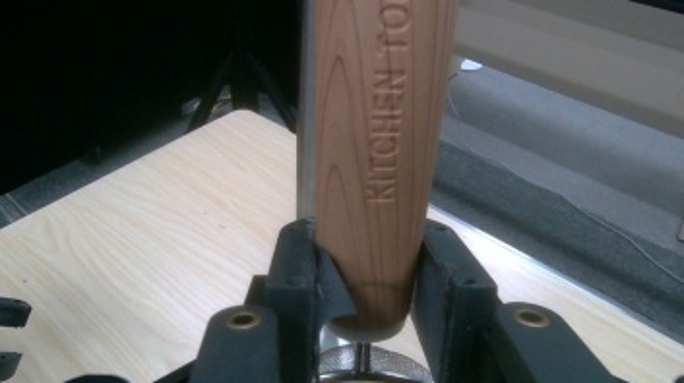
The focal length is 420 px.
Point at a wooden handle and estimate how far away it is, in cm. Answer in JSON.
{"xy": [384, 31], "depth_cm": 7.0}
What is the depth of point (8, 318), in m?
0.35
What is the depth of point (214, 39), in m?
1.38
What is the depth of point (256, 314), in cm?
7.2
